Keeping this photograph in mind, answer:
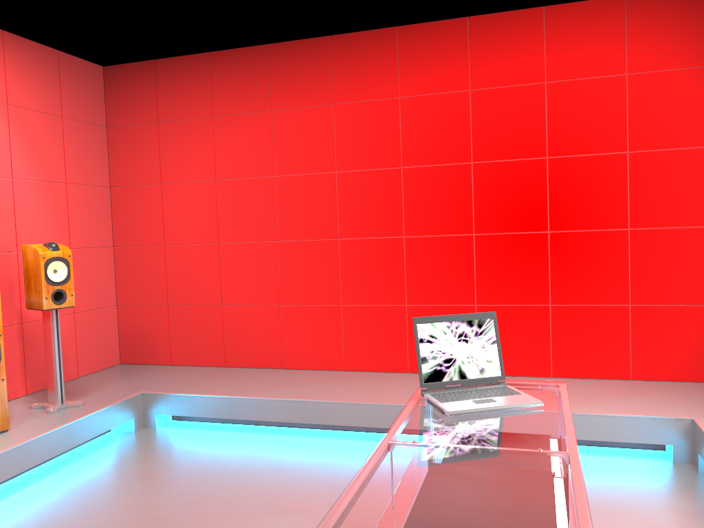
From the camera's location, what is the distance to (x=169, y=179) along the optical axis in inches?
195

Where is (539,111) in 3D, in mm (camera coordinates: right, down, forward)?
(1260, -1028, 4099)

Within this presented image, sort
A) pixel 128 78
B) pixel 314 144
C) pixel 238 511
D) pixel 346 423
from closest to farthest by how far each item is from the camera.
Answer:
pixel 238 511 → pixel 346 423 → pixel 314 144 → pixel 128 78

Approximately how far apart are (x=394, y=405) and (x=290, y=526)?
115cm

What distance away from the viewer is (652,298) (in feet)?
13.0

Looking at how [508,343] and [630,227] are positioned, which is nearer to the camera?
[630,227]

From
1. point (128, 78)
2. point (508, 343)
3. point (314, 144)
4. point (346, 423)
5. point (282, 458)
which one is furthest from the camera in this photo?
point (128, 78)

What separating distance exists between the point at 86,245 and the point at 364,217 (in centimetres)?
223

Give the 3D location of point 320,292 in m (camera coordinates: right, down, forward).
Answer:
(-0.24, 0.22, 4.63)

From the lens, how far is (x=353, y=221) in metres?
4.52

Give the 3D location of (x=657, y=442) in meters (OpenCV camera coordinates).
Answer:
(1.64, 0.96, 3.28)

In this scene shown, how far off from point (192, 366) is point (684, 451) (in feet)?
11.6

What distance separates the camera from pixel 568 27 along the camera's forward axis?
4.01 meters

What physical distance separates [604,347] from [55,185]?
161 inches

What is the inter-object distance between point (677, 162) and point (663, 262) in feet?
2.10

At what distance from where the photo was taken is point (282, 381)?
4353 mm

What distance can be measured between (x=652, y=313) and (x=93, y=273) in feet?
13.6

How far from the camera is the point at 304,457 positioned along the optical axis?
11.7 feet

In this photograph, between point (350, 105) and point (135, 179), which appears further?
point (135, 179)

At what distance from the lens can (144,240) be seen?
199 inches

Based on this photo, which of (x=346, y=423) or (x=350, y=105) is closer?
(x=346, y=423)

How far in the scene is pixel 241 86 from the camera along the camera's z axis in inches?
186

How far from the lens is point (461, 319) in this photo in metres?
2.31
